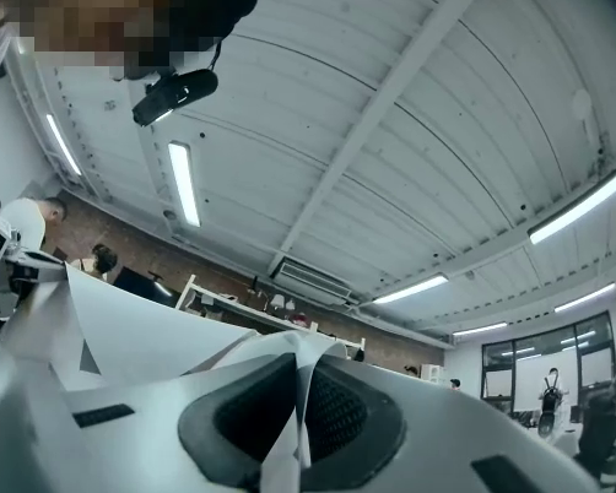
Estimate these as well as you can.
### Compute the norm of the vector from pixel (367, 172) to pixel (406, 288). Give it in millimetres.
1557

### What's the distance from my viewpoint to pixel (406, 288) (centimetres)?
222.1

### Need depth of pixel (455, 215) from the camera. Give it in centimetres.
161.0

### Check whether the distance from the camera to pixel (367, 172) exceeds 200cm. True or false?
False

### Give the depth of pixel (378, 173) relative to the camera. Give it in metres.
1.537

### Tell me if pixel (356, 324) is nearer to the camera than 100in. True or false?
False

